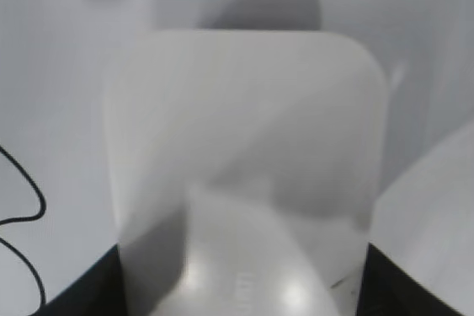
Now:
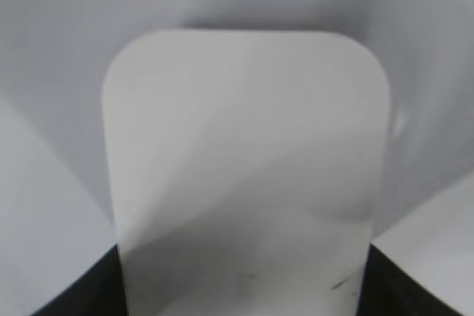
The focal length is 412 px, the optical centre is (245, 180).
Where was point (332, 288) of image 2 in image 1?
moved
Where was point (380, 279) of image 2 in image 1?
on the gripper
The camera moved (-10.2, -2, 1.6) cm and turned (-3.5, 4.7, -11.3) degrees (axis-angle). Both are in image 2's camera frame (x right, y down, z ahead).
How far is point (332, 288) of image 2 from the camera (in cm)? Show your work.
Same point in image 1: it moved, so can't triangulate
Depth: about 10.3 cm
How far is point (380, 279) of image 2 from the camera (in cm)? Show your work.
Same point in image 1: it moves with the camera, so can't triangulate
Depth: about 9.4 cm
